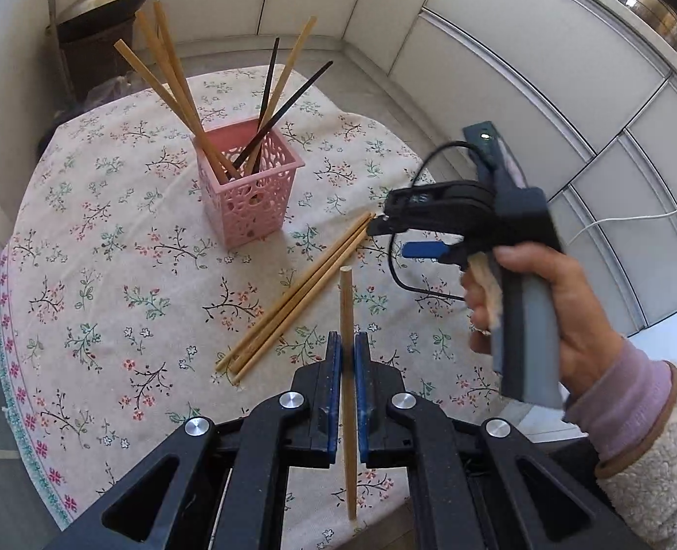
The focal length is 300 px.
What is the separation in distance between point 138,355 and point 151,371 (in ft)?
0.063

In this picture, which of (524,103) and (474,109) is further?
(474,109)

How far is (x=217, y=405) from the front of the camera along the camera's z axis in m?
0.224

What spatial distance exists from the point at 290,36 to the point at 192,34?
42.0cm

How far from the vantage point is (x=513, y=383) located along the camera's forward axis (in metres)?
0.154

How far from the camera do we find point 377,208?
370 mm

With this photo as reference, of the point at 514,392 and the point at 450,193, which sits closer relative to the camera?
the point at 514,392

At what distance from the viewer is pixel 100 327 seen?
215 mm

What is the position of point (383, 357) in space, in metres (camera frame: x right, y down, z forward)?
(0.043, 0.081, 0.286)

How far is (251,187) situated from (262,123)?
6.9cm

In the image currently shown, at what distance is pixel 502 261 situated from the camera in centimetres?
17.6

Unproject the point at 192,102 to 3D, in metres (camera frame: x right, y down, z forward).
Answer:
(-0.117, -0.135, 0.190)

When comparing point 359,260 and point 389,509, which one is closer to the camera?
point 389,509

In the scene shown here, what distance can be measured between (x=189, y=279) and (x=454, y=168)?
915 millimetres

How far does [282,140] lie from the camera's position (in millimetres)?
243

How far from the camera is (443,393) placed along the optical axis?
282 mm

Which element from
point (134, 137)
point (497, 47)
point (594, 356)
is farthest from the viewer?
point (497, 47)

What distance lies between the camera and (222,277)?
0.906 ft

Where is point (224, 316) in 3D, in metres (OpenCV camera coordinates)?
(-0.104, 0.038, 0.261)

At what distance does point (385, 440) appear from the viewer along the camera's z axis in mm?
71

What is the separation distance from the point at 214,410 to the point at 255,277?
13.1 cm

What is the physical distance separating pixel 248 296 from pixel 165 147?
23.2 cm

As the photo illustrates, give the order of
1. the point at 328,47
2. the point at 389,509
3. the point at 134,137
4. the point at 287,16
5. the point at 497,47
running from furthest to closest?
1. the point at 328,47
2. the point at 287,16
3. the point at 497,47
4. the point at 134,137
5. the point at 389,509
